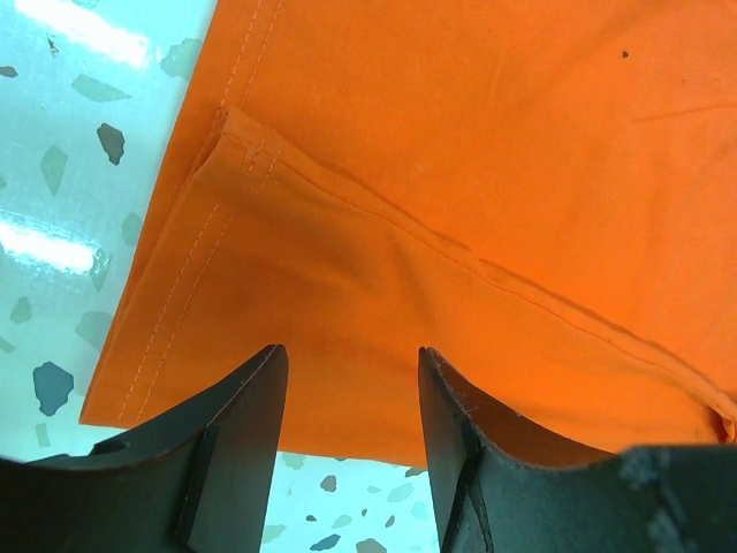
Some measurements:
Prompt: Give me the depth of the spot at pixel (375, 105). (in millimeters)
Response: Estimated at 170 mm.

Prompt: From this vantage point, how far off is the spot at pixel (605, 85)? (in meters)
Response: 0.205 m, roughly.

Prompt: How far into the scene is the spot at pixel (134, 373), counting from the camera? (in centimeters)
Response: Looks like 17.0 cm.

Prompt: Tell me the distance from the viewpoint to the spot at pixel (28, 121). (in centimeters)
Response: 13.5 cm.

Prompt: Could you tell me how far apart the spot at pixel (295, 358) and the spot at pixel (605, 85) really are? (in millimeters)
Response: It comes to 187 mm.

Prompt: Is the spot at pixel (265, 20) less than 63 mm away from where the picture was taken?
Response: No.

